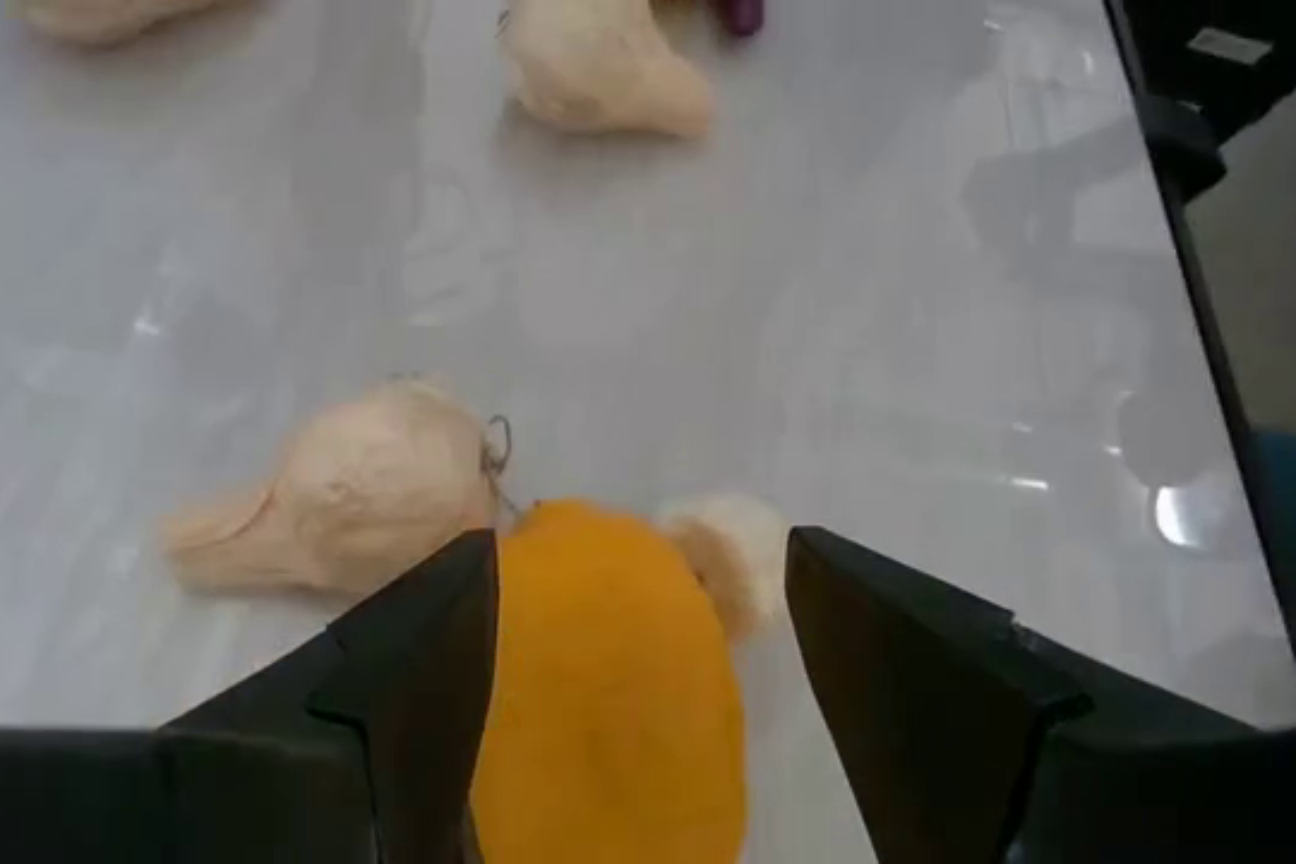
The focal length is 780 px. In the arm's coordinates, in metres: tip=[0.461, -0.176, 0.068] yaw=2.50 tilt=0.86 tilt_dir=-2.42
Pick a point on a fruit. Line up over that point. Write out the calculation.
Fruit: at (608, 709)
Where the gripper would land: (577, 637)
Error right in the picture: about 0.007 m
Error up in the picture: about -0.012 m
Picture right, in the arm's axes = (cos(yaw), sin(yaw)) = (cos(2.50), sin(2.50)) = (-0.801, 0.598)
Picture up, in the arm's axes = (-sin(yaw), cos(yaw)) = (-0.598, -0.801)
Move = error right * picture right + error up * picture up = 0.007 * (-0.801, 0.598) + (-0.012) * (-0.598, -0.801) = (0.002, 0.014) m
Goal = tip + move = (0.461, -0.176) + (0.002, 0.014) = (0.463, -0.162) m
Distance to move = sqrt(0.002^2 + 0.014^2) = 0.014 m
Lined up before moving (within 0.02 m)? 0.014 < 0.02, so yes
